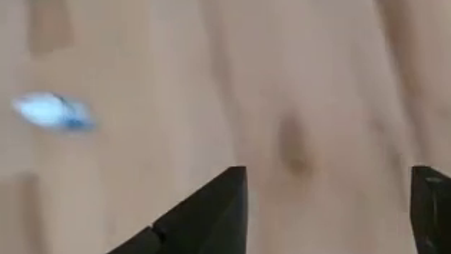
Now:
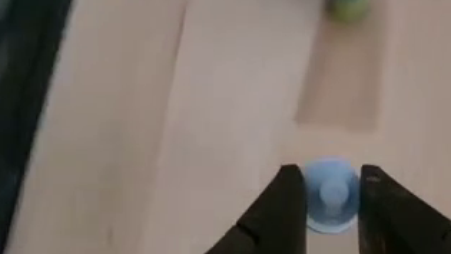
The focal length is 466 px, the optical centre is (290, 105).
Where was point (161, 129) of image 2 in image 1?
out of view
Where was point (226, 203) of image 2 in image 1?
[6, 116]
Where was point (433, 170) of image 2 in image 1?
[110, 54]
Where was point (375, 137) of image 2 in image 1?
[77, 52]
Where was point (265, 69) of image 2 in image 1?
[4, 32]
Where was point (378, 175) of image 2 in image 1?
on the gripper
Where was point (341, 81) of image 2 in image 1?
[48, 22]
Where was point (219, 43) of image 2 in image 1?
out of view
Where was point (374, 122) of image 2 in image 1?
[72, 39]
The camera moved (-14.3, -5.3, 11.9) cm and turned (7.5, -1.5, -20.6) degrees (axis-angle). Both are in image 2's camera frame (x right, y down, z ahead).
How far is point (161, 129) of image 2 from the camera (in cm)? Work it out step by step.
Same point in image 1: out of view, so can't triangulate
Depth ≈ 18.1 cm
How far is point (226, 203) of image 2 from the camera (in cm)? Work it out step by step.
Same point in image 1: (6, 116)
Lens distortion: small
With the camera's turn undone = (6, 116) rotated by (-7.5, 1.5, 20.6) degrees = (26, 78)
Disparity in x = 26 - 226 = -200 px
Pixels from centre = 26 - 290 = -264 px
Depth = (focal length * move right - pixels from centre * move ahead) / disparity = (466 * (-14.3) - (-264) * 11.9) / (-200) = (-6663.8 - (-3141.6)) / (-200) = -3522.2 / (-200) = 17.6 cm
